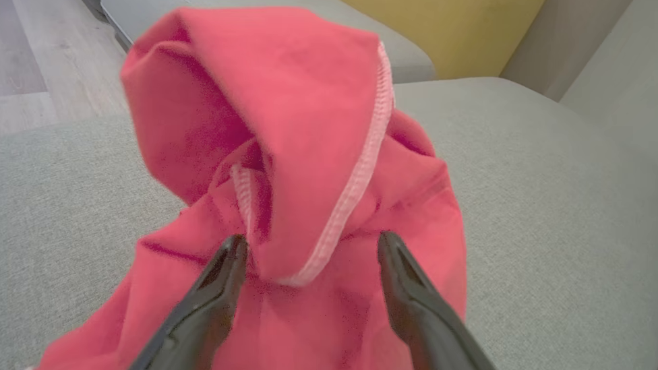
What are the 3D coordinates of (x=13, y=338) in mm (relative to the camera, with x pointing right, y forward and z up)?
(-175, 170, -86)

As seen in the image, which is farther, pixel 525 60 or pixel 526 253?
pixel 525 60

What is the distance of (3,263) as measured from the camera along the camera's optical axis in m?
0.201

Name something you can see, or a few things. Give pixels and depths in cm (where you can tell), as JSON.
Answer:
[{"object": "yellow cushion", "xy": [417, 1], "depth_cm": 93.0}, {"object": "bunched red garment", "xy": [296, 116]}, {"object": "seat", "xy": [552, 183], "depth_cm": 42.5}]

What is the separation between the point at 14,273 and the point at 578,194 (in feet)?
1.820

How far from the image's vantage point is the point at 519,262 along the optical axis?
0.991ft

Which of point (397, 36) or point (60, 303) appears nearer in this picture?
point (60, 303)

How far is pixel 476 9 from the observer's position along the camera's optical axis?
0.842 meters

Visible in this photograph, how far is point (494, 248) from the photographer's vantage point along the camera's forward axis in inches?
12.03

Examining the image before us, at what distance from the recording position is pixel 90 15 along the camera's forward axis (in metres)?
1.413

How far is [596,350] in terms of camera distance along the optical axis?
0.256 metres

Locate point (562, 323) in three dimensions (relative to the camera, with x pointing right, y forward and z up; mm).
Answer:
(181, 266, -108)

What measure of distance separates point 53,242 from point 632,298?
1.561 feet

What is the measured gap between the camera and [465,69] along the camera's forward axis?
3.042 feet

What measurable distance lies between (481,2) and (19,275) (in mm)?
986

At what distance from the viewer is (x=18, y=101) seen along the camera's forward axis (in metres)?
0.877

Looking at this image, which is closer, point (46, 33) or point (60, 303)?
point (60, 303)

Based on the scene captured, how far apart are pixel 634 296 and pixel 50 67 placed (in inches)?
58.61
